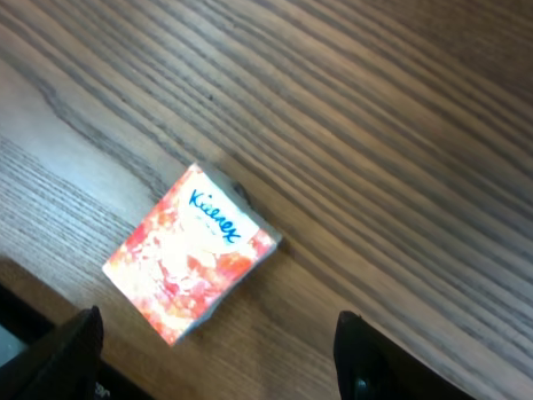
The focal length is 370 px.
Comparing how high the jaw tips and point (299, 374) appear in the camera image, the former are higher.
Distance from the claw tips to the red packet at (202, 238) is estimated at 7.5 cm.
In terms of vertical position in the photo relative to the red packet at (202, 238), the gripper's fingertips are further down.
